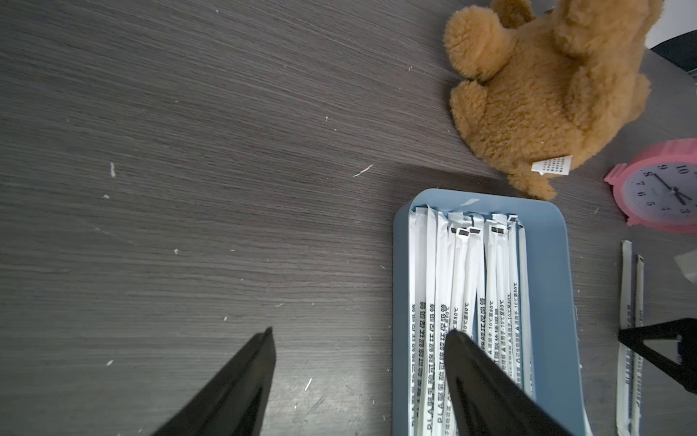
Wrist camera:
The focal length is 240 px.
Measured sideways from the fingers, the position of the blue-grey storage box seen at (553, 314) is 20 cm right.
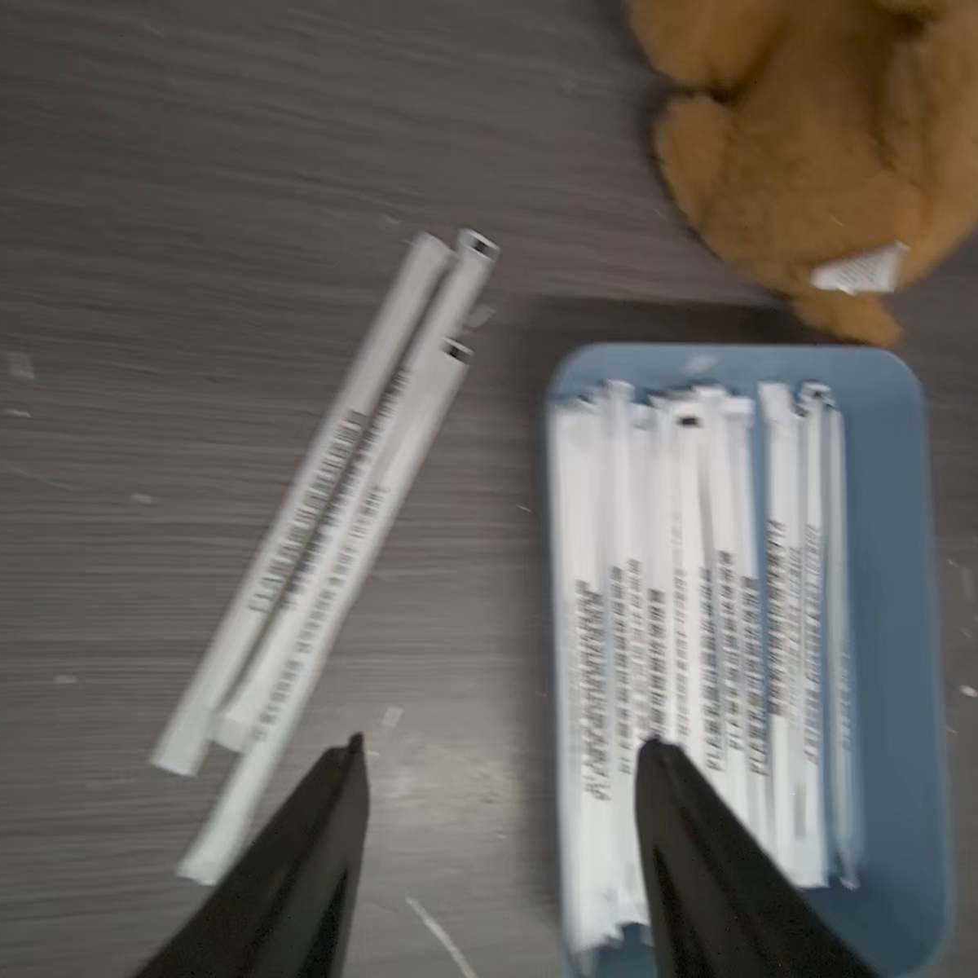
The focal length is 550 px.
Measured sideways from the fingers, the position of the blue-grey storage box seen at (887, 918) is 18 cm right.
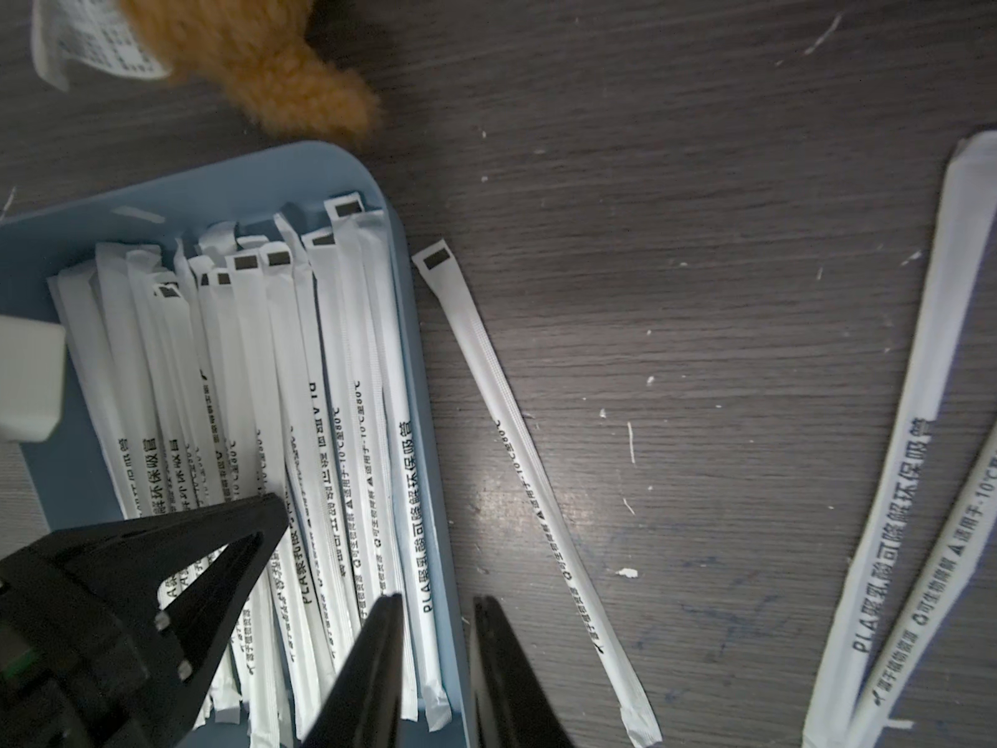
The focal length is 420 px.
Measured sideways from the fingers, the position of the blue-grey storage box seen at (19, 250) is 18 cm left.
